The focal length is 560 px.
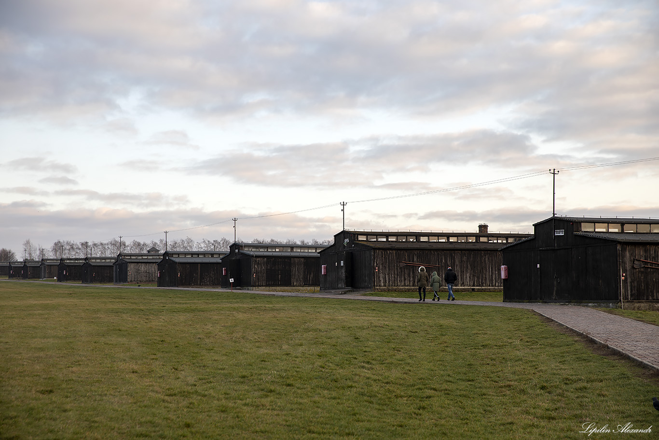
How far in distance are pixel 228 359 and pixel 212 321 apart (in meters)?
7.98

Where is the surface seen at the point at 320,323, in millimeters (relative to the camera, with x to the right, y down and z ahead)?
(-369, 4293, 23344)

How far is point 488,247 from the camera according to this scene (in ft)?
165

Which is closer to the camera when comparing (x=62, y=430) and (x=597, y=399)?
(x=62, y=430)

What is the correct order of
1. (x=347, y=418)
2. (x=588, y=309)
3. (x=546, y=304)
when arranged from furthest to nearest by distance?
1. (x=546, y=304)
2. (x=588, y=309)
3. (x=347, y=418)

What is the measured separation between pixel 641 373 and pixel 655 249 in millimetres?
19544

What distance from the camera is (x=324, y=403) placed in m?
12.6

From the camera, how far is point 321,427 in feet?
36.1

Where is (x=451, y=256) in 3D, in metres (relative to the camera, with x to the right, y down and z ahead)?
(10.69, 3.22, 49.50)

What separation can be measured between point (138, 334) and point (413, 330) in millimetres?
10250

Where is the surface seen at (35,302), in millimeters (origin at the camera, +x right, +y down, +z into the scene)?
(-16603, 4631, 31844)

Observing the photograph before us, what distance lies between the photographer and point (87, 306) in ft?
96.9

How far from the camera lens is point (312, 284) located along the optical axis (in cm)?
6575

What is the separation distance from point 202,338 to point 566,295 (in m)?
22.1

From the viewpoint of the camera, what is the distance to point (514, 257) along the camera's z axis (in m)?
36.6

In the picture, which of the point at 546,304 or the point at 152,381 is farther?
the point at 546,304

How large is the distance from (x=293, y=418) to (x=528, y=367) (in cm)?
734

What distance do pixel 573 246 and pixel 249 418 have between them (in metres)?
26.0

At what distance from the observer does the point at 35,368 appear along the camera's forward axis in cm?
1281

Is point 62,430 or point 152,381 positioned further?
point 152,381

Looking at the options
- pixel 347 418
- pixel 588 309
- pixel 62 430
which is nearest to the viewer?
pixel 62 430

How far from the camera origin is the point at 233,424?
10.8 m

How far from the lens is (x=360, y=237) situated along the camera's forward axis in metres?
52.1
